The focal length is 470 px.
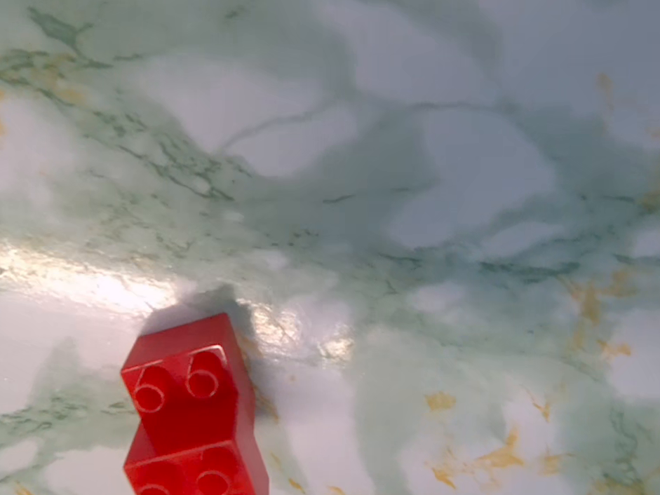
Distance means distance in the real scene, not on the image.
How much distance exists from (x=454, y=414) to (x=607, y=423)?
5.1 centimetres

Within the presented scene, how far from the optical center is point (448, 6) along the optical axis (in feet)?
0.427

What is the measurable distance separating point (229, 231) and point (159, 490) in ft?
0.235

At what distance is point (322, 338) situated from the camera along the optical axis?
151mm

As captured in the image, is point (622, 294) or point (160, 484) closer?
point (160, 484)

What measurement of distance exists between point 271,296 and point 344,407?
4.5cm

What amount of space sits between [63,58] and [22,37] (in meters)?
0.011

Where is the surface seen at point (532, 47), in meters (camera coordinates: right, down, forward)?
(0.048, -0.046, 0.136)

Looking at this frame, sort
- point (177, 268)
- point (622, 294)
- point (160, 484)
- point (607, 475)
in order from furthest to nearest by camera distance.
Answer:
1. point (607, 475)
2. point (622, 294)
3. point (177, 268)
4. point (160, 484)

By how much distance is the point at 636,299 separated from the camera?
6.39 inches

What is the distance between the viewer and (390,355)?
0.513 feet

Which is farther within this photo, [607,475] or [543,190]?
[607,475]

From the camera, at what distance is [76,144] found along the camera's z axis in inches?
4.86

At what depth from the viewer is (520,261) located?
0.502 ft

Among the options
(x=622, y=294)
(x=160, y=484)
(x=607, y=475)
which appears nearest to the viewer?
(x=160, y=484)

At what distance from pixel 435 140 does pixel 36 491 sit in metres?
0.177

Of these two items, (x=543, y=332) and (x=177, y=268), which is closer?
(x=177, y=268)

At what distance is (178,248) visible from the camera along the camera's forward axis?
0.447ft

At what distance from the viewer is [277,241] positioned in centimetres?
14.0

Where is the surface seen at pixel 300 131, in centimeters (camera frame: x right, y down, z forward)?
(-0.9, -2.9, 13.3)

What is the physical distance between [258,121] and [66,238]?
0.065m

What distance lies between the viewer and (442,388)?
16.3 cm

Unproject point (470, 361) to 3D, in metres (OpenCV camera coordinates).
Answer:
(0.043, 0.035, 0.161)
